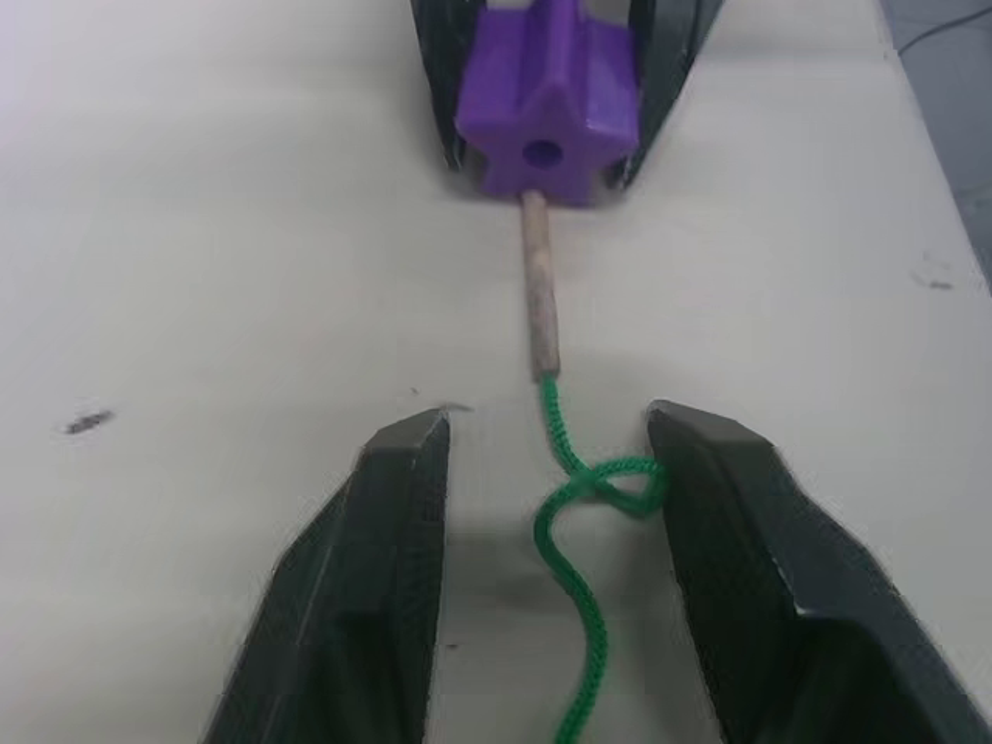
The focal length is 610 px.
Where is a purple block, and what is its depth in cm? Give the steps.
Location: (549, 86)
Edges: (459, 102), (636, 102)
Apparent span = 636 - 459 = 177 px
Actual span ≈ 3.0 cm
Distance from the camera = focal length * actual span / apparent span = 610 * 3.0 / 177 = 10.3 cm
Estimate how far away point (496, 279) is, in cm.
11.5
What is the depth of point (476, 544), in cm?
9.5
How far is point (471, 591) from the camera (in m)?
0.092
